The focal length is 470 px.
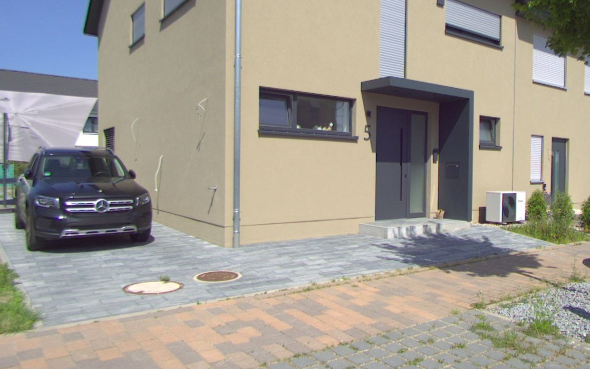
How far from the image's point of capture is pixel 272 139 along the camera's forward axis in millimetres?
8632

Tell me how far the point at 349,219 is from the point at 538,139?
24.2 ft

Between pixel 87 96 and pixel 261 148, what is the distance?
8.43 meters

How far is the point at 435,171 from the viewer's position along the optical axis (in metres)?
10.9

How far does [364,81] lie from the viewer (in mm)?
9598

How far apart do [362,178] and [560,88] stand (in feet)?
27.3

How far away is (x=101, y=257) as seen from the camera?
7.46 meters

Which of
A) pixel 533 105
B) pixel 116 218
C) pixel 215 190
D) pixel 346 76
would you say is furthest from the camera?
pixel 533 105

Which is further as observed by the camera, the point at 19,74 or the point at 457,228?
the point at 19,74

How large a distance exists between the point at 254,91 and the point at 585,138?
12080mm

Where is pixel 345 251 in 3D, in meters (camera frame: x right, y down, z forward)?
(0.85, 1.07, 7.83)

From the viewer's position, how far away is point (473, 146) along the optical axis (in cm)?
1024

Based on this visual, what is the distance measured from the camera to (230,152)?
8245 millimetres

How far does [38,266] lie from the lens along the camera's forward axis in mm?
6825

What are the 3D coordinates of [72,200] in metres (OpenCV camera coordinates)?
(-3.38, 0.24, 7.65)

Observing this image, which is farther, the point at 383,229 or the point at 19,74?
the point at 19,74

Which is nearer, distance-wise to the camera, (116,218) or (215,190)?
(116,218)

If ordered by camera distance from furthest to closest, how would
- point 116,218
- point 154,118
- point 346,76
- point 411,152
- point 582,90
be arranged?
point 582,90
point 154,118
point 411,152
point 346,76
point 116,218

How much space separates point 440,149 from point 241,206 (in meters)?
5.26

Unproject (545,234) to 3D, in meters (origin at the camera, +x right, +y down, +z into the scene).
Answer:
(5.52, 1.07, 9.89)

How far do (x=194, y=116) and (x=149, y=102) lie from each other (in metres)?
3.19

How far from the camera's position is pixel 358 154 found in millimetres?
9680

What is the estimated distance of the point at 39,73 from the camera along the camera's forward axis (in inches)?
1745
